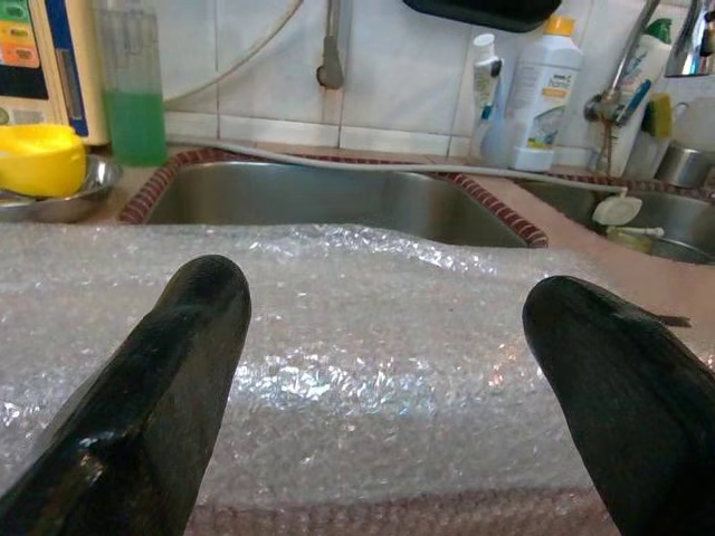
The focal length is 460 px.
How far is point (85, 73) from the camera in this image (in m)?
0.475

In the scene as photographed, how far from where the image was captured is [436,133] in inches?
29.67

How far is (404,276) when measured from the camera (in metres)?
0.302

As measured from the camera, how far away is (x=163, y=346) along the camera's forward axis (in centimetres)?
6.7

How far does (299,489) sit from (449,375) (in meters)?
0.093

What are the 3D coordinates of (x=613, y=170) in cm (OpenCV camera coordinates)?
(43.6, -16.5, 76.6)

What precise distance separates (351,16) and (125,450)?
715 millimetres

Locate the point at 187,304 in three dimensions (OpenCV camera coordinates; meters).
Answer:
(-0.031, 0.007, 0.080)

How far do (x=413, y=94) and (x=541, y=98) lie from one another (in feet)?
0.638

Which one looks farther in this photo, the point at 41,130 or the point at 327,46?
the point at 327,46

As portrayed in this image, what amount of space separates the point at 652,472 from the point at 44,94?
0.598m

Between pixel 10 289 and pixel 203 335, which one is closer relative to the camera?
pixel 203 335

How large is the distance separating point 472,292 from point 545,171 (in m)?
0.534

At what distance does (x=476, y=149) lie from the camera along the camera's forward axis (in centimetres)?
66.7

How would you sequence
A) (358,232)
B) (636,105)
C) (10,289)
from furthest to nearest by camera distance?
(636,105), (358,232), (10,289)

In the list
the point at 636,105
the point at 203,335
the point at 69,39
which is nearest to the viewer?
the point at 203,335

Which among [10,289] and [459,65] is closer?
[10,289]

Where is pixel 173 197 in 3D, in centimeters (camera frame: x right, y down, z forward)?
(-22.2, -8.2, 53.4)

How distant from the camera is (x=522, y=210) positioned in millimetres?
544

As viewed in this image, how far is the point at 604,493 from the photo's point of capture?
0.248ft

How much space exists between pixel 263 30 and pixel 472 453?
0.628 m

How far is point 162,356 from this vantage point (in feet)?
0.214

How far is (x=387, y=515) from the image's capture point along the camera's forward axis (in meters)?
0.237
